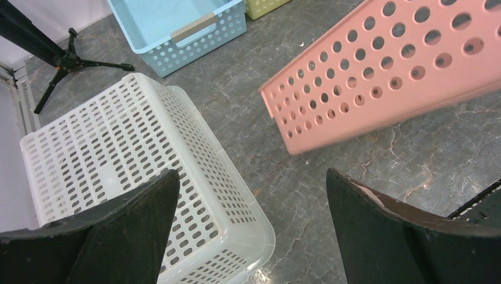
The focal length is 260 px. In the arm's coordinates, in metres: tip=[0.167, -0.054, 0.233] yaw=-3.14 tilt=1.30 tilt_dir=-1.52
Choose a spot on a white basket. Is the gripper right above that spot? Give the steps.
White basket: pixel (136, 132)
Going straight down, the gripper lands at: (281, 220)
Gap right in the picture ≈ -0.171 m
Gap up in the picture ≈ 0.100 m
Picture right, in the arm's axes = (cos(yaw), sin(yaw)) = (cos(-3.14), sin(-3.14)) = (-1.000, -0.002)
Picture up, in the arm's axes = (-sin(yaw), cos(yaw)) = (0.002, -1.000)
Move = gap right × picture right + gap up × picture up = -0.171 × (-1.000, -0.002) + 0.100 × (0.002, -1.000) = (0.171, -0.100) m
New position = tip + move = (0.167, -0.054) + (0.171, -0.100) = (0.338, -0.154) m
Length of the move = √(0.171² + (-0.100)²) = 0.198 m
Lined up (within 0.02 m)? 0.198 ≥ 0.02, so no
